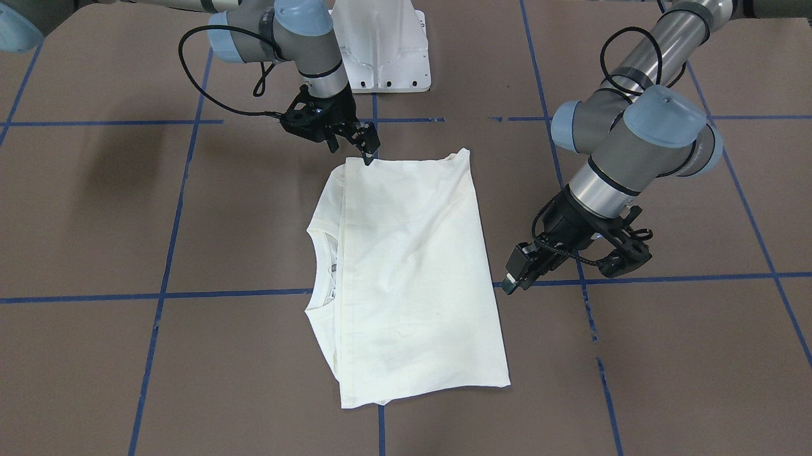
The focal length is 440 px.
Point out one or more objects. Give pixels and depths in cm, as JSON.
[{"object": "cream cat print t-shirt", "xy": [403, 301], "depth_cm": 81.5}]
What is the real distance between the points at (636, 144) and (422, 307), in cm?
46.4
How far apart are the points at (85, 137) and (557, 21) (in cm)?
117.0
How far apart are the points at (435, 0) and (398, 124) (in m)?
0.419
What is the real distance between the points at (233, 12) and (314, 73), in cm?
14.8
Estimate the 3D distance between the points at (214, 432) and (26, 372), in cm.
34.5
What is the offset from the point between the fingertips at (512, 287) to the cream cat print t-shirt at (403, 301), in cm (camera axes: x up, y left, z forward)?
-4.3, 17.0, 13.7
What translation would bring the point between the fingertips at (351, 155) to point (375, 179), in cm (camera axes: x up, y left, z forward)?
-4.6, -4.7, 2.7
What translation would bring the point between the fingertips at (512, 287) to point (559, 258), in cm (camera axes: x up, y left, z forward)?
4.9, -5.3, -5.6
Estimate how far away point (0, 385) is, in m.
0.731
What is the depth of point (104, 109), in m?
0.974
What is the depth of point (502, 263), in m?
0.873
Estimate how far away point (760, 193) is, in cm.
96.8
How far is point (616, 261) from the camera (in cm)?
50.7
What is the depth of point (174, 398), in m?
0.737
